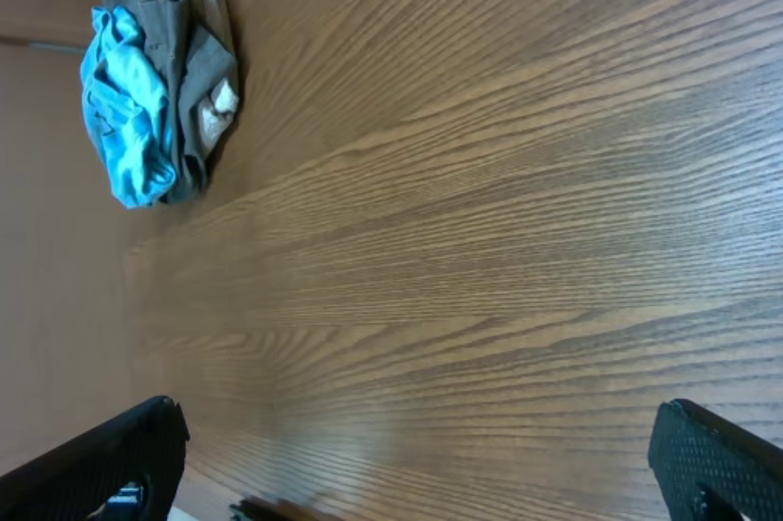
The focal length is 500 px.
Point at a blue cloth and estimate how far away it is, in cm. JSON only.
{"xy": [124, 93], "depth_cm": 62.3}
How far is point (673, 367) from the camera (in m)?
0.27
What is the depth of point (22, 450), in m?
0.78
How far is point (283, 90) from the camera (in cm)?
52.6
